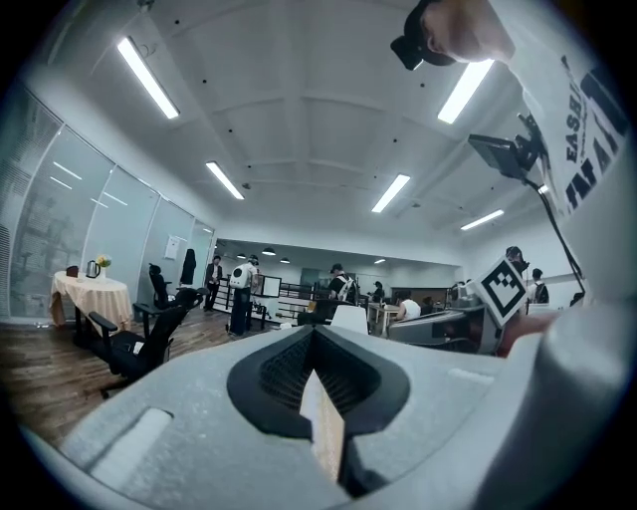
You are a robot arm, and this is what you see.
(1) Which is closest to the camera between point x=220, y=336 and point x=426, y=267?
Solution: point x=220, y=336
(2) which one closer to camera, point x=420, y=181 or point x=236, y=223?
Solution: point x=420, y=181
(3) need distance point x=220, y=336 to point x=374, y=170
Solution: 472 centimetres
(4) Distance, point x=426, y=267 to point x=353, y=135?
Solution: 537 centimetres
